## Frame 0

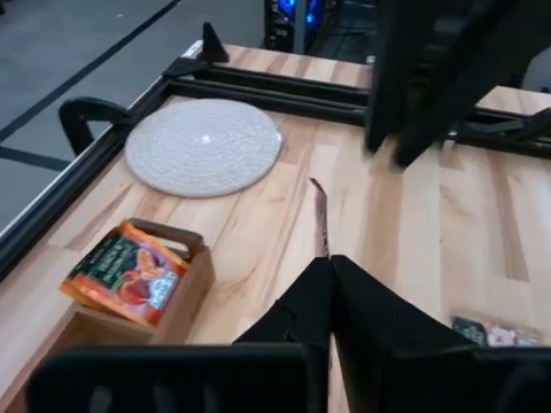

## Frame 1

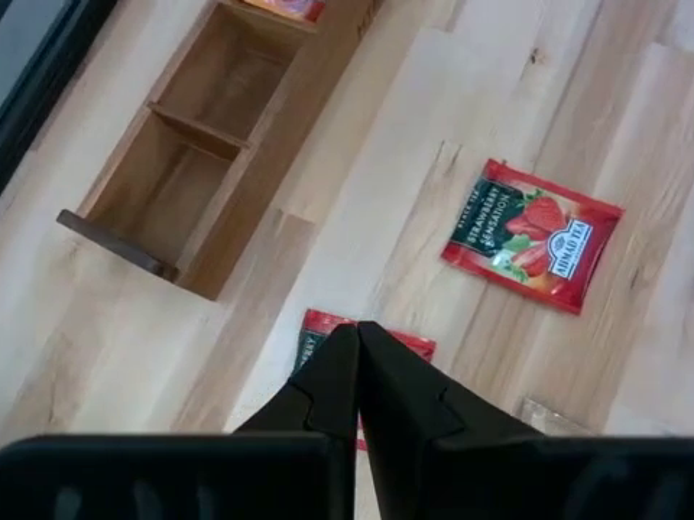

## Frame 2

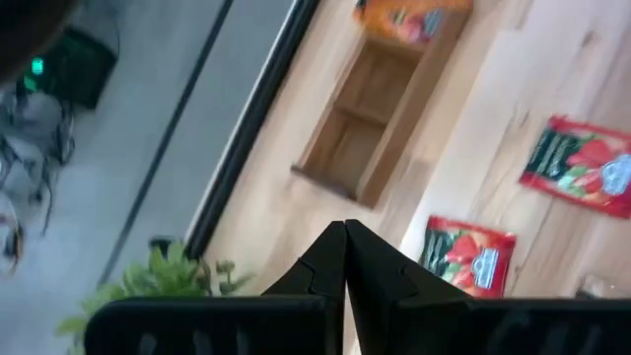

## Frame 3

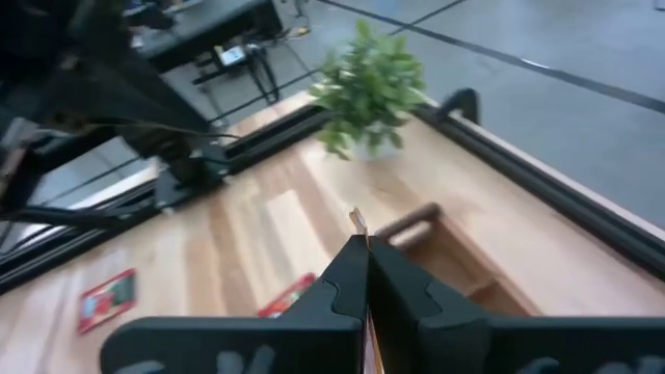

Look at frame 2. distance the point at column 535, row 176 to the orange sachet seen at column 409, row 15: 18.9 cm
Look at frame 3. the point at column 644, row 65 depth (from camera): 171.9 cm
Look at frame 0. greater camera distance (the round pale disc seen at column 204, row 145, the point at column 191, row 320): The round pale disc seen at column 204, row 145
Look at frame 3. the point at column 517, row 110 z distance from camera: 175.8 cm
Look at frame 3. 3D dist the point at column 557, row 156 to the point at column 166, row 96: 167.4 cm
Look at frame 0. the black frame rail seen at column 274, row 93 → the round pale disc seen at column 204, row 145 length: 14.6 cm
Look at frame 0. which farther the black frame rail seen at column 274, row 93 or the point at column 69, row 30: The point at column 69, row 30
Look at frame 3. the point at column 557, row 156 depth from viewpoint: 147.0 cm
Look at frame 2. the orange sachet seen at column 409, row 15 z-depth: 31.0 cm
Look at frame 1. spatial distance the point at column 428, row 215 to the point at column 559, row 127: 9.1 cm
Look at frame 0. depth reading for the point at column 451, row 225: 40.1 cm
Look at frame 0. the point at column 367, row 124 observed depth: 12.4 cm
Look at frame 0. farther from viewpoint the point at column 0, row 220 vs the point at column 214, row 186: The point at column 0, row 220
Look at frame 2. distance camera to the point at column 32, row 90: 218.0 cm
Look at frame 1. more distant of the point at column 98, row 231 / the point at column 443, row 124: The point at column 443, row 124
